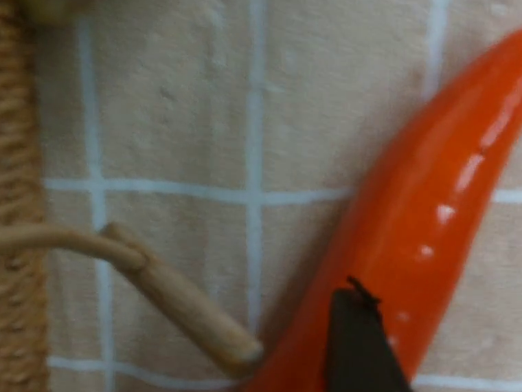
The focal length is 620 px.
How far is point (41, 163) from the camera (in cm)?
14.6
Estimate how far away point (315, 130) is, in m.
0.139
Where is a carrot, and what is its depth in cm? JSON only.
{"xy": [420, 201], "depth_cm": 11.7}
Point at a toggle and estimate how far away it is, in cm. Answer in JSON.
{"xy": [185, 311], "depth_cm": 10.4}
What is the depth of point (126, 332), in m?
0.157
